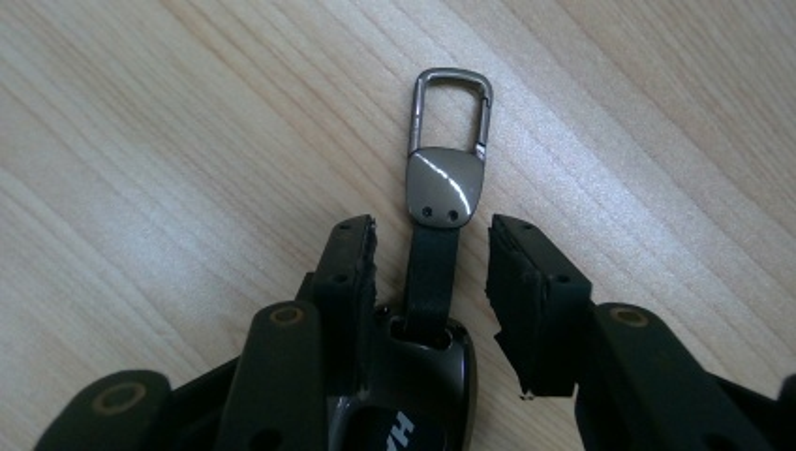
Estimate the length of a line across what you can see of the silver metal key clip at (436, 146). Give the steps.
Physical span ~ 2.0 cm
Edges: (410, 143), (484, 152)
Apparent span = sqrt((484 - 410)**2 + (152 - 143)**2) = 75 px
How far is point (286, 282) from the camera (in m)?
0.12
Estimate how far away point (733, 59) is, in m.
0.11
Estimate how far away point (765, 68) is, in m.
0.11
